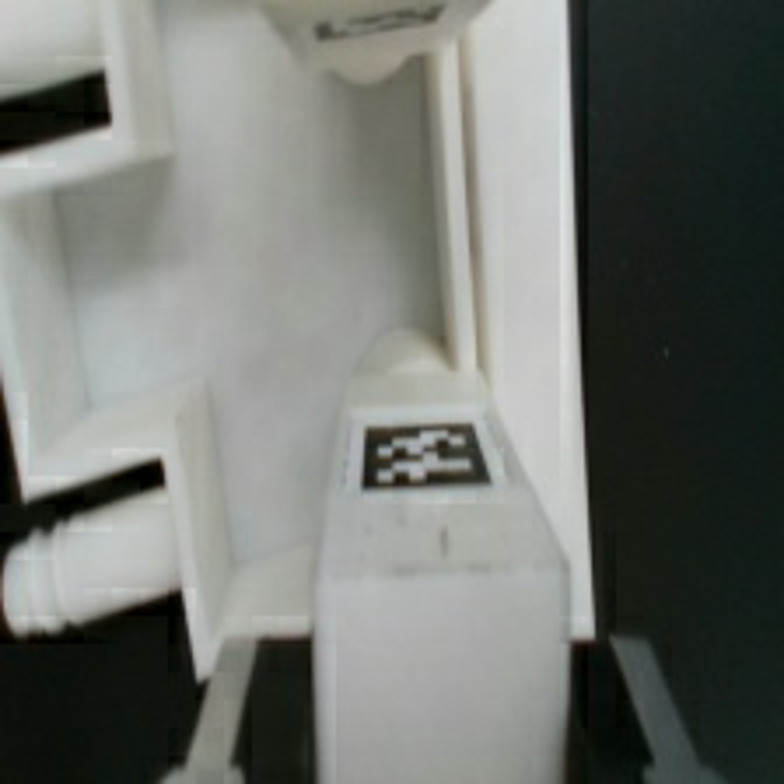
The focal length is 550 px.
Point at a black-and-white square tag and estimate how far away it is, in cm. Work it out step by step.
Pixel: (411, 456)
Edges: (365, 456), (481, 456)
Apparent size = 481 − 365 = 116 px
Real size ≈ 1.8 cm
Depth = focal length × real size ÷ apparent size = 550 × 1.8 ÷ 116 = 8.5 cm
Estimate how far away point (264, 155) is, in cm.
14.2
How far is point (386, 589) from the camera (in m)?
0.063
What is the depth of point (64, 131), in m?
0.138
